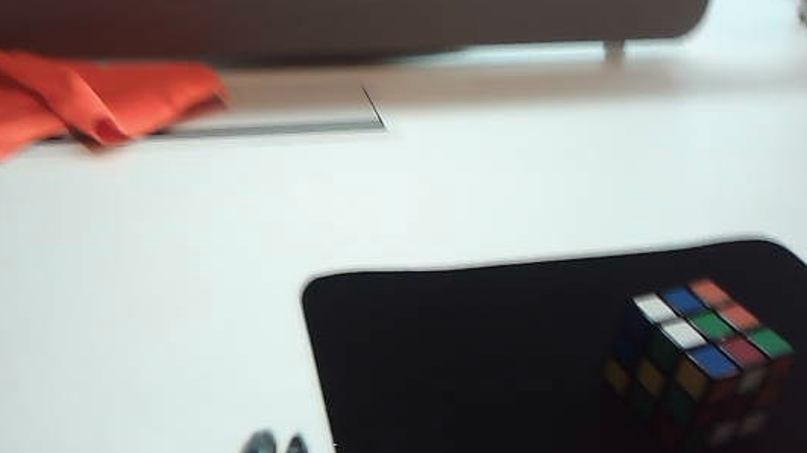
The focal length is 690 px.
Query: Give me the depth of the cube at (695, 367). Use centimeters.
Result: ~32.8 cm
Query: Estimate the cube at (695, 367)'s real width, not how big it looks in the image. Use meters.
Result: ~0.092 m
